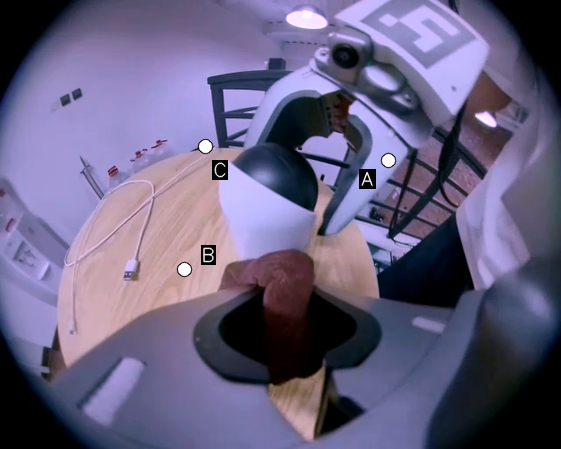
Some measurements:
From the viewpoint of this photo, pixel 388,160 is 0.066 metres away.
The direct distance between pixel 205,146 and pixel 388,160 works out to 2.442 metres.
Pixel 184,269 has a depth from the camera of 0.117 metres.
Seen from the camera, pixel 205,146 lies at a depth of 1.790 metres.
